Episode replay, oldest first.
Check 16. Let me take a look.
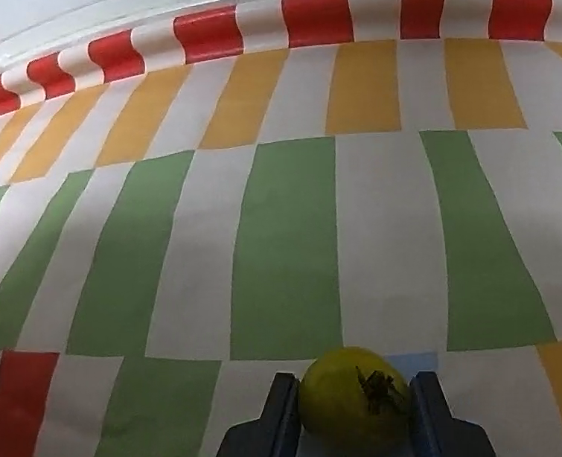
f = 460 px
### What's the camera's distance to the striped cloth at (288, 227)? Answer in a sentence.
In camera coordinates, the striped cloth at (288, 227) has a depth of 18.4 cm.

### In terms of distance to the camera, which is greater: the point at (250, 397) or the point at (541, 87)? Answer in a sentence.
Looking at the point at (250, 397) and the point at (541, 87), the one further back is the point at (541, 87).

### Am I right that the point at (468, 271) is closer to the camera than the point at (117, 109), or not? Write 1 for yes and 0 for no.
1

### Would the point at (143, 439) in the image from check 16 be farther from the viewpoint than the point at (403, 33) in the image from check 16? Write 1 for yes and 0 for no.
0

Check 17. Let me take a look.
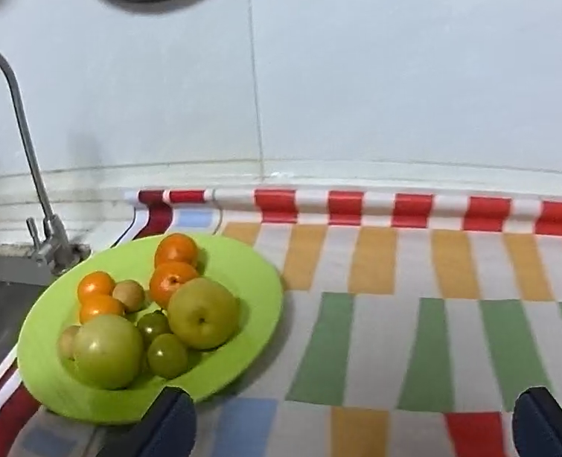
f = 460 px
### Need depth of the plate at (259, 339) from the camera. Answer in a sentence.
Looking through the camera, the plate at (259, 339) is about 30.6 cm away.

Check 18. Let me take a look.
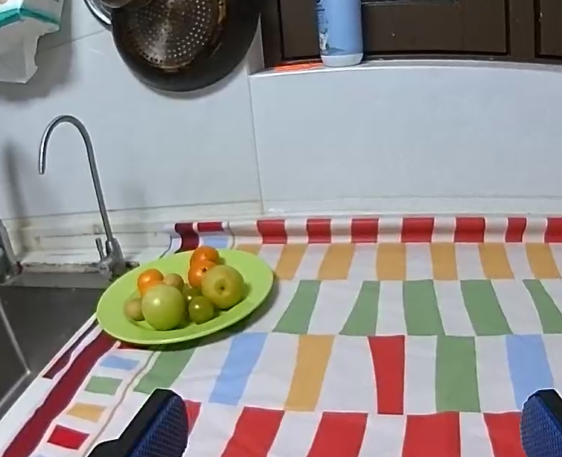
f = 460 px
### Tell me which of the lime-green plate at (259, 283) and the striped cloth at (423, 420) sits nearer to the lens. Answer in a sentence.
Weighing the lime-green plate at (259, 283) against the striped cloth at (423, 420) for camera distance, the nearer is the striped cloth.

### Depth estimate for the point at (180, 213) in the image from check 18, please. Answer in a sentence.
From the lens, the point at (180, 213) in the image from check 18 is about 73.2 cm away.

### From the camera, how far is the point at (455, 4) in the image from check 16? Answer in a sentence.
The camera sees the point at (455, 4) in the image from check 16 at a depth of 25.6 cm.

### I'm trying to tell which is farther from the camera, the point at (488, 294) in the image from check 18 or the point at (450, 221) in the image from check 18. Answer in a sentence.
When the point at (488, 294) in the image from check 18 and the point at (450, 221) in the image from check 18 are compared by camera distance, the farther is the point at (450, 221) in the image from check 18.

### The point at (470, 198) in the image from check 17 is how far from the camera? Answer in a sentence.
Looking through the camera, the point at (470, 198) in the image from check 17 is about 41.4 cm away.

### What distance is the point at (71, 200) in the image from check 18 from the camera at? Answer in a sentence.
The point at (71, 200) in the image from check 18 sits 78.0 cm from the camera.

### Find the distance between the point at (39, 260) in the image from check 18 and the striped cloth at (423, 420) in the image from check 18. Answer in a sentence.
As the crow flies, the point at (39, 260) in the image from check 18 to the striped cloth at (423, 420) in the image from check 18 is 73.3 cm.

